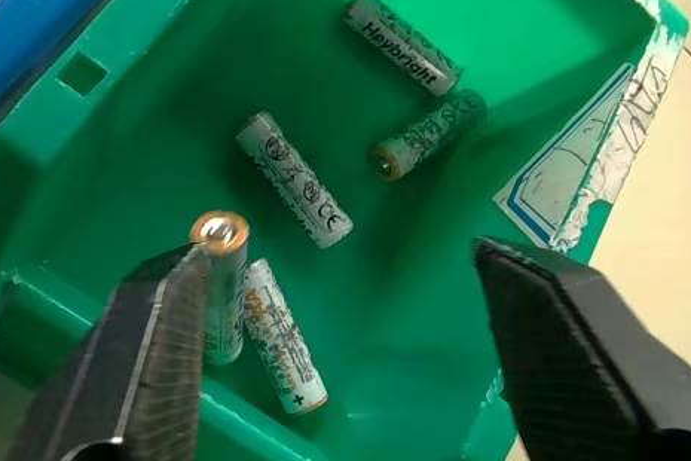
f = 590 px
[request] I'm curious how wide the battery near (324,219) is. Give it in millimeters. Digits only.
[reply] 12
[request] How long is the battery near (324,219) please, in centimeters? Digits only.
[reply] 4.8
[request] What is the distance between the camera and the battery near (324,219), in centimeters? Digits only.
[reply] 18.9
